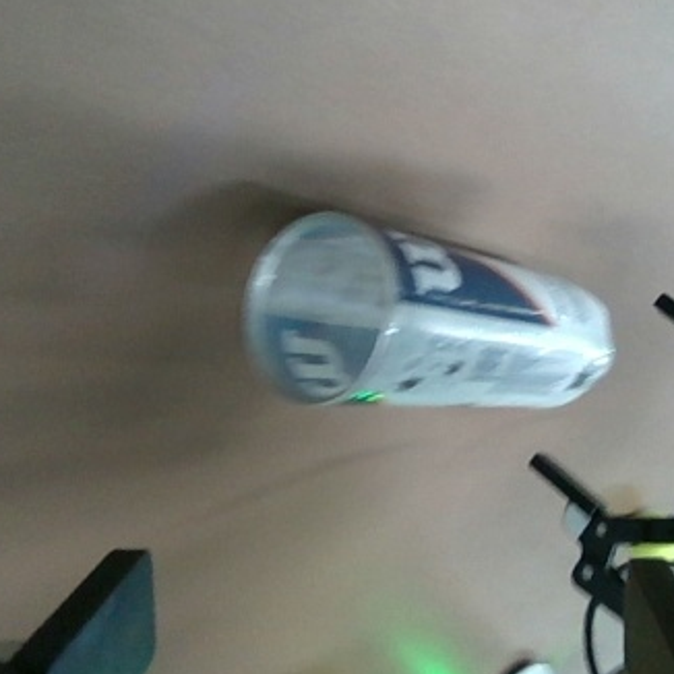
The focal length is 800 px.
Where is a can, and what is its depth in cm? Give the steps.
Pixel: (429, 319)
Opposite edges: (427, 406), (431, 239)
Apparent span = √((431 − 427)² + (406 − 239)²) = 167 px
True span ≈ 6.7 cm
Distance = focal length × true span / apparent span = 800 × 6.7 / 167 = 32.1 cm
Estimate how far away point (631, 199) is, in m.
0.517
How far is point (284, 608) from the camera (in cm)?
48.7
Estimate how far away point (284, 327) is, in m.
0.293
